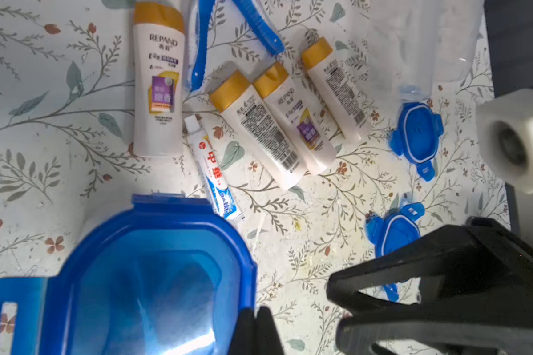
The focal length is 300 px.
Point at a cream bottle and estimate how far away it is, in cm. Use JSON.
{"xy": [277, 90], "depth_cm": 29.6}
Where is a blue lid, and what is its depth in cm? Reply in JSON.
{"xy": [126, 325], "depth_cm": 10.8}
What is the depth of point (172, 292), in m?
0.115
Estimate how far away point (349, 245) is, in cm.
36.3
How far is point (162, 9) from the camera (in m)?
0.246
